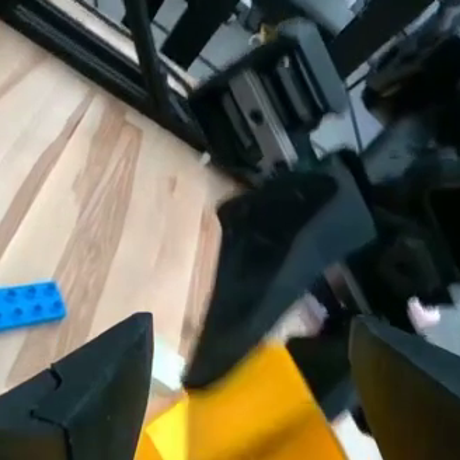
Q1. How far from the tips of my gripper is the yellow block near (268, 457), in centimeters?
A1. 3 centimeters.

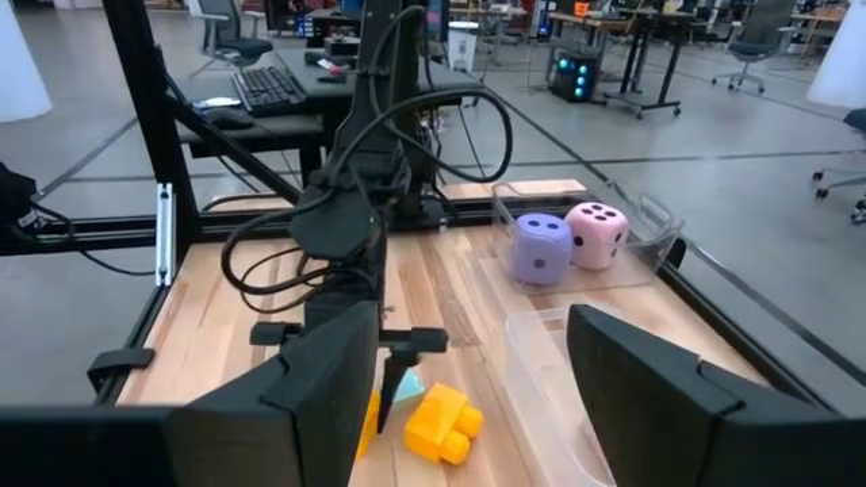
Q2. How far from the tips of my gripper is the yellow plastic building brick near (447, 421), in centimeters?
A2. 34 centimeters.

